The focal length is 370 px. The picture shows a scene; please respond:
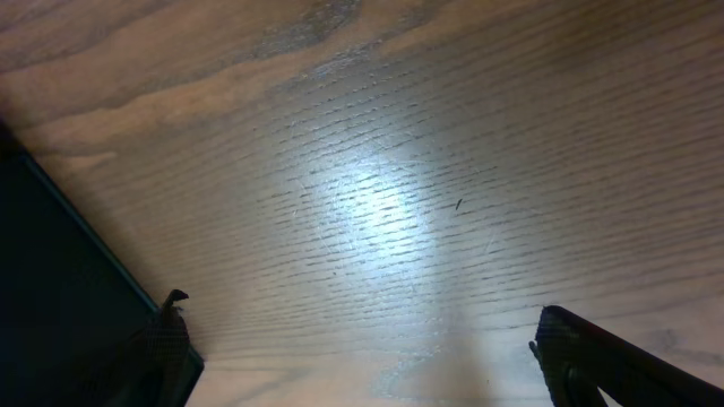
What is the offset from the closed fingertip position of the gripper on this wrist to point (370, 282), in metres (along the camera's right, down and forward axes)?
(0.007, 0.010, 0.110)

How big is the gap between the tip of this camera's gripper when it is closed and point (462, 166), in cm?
9.6

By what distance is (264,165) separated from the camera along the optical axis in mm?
176

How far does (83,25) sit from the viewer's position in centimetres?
15.3

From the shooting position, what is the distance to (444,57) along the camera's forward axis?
14.0 centimetres

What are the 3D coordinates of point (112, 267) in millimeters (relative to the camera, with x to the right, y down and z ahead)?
(-151, 40, 223)

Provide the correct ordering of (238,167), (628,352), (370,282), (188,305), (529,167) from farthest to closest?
(188,305)
(370,282)
(238,167)
(529,167)
(628,352)

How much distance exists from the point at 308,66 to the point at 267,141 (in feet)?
0.133

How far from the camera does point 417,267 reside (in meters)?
0.195

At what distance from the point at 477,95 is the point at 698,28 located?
2.89 inches

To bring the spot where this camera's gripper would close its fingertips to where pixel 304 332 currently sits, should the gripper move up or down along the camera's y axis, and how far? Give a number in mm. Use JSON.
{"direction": "down", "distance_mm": 50}

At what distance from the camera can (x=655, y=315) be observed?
0.621ft

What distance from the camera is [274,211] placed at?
19.0 centimetres

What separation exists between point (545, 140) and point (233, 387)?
10.91 inches

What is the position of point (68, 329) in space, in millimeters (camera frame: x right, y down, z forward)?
(-153, 67, 192)

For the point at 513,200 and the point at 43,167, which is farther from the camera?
the point at 43,167

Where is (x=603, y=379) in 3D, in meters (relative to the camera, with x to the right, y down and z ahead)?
(0.047, 0.034, 0.070)

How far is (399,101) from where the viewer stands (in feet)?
0.496

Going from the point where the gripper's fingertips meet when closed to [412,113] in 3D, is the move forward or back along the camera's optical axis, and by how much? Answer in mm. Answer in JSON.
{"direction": "forward", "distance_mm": 58}

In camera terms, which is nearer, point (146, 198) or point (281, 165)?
point (281, 165)

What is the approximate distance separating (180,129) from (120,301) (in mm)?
123

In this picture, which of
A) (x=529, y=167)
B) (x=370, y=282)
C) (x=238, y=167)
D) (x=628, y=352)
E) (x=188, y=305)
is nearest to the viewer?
(x=628, y=352)

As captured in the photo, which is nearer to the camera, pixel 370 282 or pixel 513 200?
pixel 513 200

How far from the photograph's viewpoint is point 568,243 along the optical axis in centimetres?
17.4

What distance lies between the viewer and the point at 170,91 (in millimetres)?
163

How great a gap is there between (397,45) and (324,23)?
0.029 meters

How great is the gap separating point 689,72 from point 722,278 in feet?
0.350
